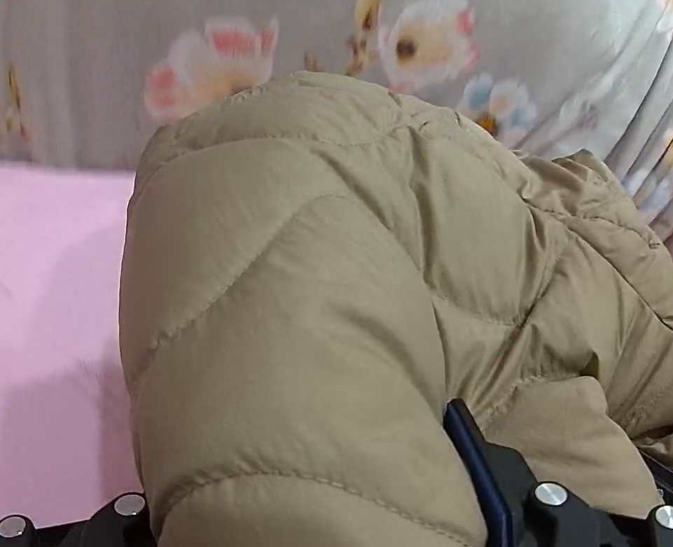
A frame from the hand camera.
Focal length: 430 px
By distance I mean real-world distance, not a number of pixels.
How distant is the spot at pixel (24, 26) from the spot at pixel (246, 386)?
25.3 inches
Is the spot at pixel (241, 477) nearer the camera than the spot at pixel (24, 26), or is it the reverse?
the spot at pixel (241, 477)
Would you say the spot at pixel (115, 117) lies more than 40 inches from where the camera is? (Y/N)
N
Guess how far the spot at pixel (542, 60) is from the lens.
24.3 inches
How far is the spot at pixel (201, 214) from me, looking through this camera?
4.4 inches
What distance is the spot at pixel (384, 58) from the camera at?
23.2 inches
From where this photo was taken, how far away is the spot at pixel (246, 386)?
3.1 inches
